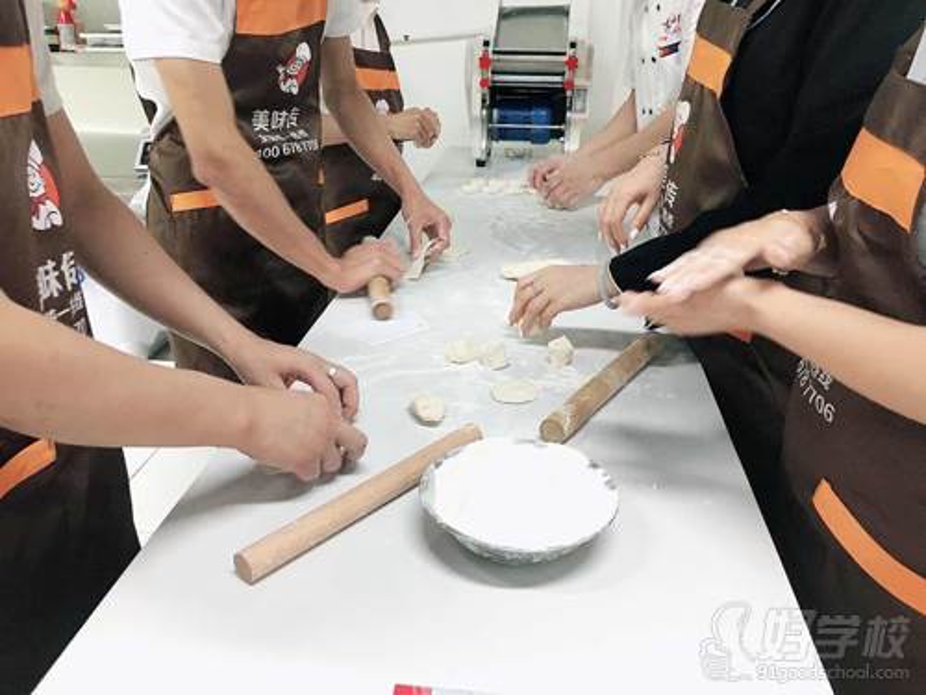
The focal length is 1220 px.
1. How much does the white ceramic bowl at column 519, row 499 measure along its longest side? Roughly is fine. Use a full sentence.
Physically, the white ceramic bowl at column 519, row 499 is about 18 cm in length.
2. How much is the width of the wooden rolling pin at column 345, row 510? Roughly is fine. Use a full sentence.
The real width of the wooden rolling pin at column 345, row 510 is roughly 3 cm.
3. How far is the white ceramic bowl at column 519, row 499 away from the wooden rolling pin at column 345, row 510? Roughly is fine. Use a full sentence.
As the crow flies, the white ceramic bowl at column 519, row 499 to the wooden rolling pin at column 345, row 510 is 16 cm.
